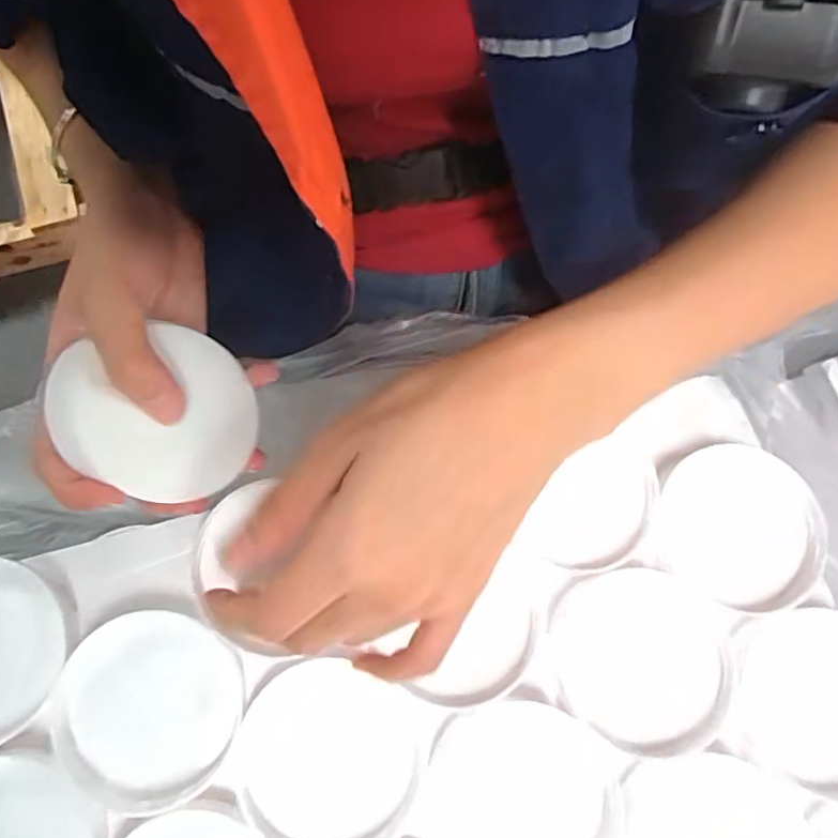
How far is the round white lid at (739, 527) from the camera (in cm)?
30.9
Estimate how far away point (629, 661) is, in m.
0.289
